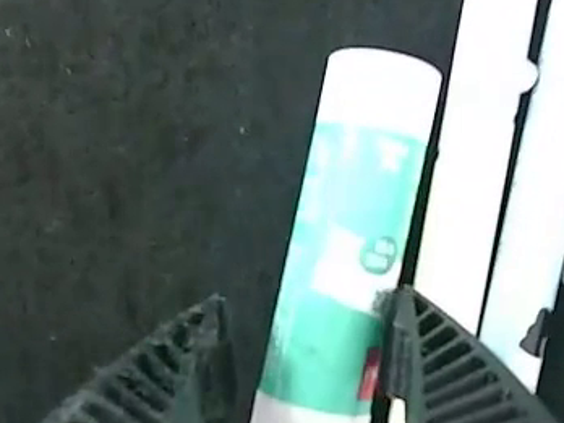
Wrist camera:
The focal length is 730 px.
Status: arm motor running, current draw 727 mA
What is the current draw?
727 mA
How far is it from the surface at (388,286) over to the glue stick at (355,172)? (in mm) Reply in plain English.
Close to 21mm.
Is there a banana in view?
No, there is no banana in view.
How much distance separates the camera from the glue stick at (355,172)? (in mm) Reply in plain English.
The camera is 128mm from the glue stick at (355,172).
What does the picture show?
A white and green cylinder lies on a dark surface beside long white strips, with two ridged gripper fingers at the bottom.
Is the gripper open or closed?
It's open.
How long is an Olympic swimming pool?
50 metres
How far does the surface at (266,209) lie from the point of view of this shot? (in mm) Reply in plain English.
It's roughly 142mm from the lens.
